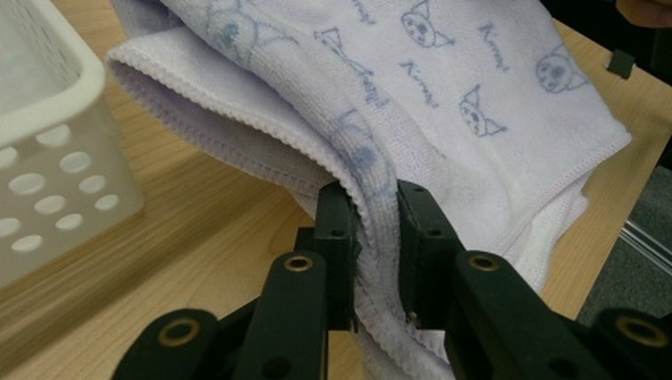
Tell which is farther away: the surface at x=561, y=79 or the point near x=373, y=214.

Looks like the surface at x=561, y=79.

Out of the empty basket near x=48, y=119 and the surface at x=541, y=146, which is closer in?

I'd say the empty basket near x=48, y=119.

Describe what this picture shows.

A black gripper pinches a pale cloth printed with blue animal faces above a wooden table, with a white plastic basket with round holes on the left.

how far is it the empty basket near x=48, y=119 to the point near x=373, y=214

The distance is about 9.5 cm.

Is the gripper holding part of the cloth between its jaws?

Yes, the cloth is pinched between the gripper's jaws.

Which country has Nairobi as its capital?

Kenya

